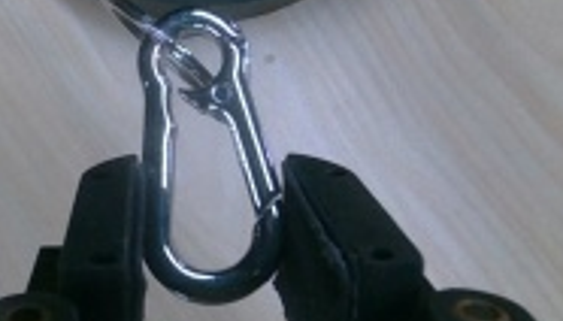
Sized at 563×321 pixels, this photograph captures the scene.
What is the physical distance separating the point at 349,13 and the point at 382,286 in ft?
0.579

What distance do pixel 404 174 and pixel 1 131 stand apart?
0.467 feet

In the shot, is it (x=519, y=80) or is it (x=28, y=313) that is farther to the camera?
(x=519, y=80)

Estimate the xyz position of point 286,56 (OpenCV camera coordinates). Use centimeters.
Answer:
(0.1, -3.7, 23.7)

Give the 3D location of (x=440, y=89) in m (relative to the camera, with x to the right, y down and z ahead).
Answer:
(0.054, -0.025, 0.247)

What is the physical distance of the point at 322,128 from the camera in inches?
9.41

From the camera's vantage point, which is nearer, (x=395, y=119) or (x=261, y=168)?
(x=261, y=168)

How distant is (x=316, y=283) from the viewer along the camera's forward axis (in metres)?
0.089

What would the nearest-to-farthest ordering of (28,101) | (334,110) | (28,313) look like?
1. (28,313)
2. (28,101)
3. (334,110)

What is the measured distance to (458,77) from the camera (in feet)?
0.815

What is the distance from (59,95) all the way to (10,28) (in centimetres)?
2.9

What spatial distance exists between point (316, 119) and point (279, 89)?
1.7cm

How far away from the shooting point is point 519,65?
0.252 m

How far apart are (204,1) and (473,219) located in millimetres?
122

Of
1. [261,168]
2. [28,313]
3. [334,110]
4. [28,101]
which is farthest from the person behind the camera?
[334,110]

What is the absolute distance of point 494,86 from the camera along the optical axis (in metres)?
0.251

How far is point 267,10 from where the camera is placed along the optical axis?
228 mm

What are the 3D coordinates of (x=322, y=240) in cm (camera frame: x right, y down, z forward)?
(0.5, 1.0, 8.6)

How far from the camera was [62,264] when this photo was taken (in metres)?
0.073

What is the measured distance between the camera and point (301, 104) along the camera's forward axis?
0.779ft

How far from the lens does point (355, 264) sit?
0.078 m

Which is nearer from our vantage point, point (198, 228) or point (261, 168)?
point (261, 168)

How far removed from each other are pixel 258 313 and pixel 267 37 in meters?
0.097
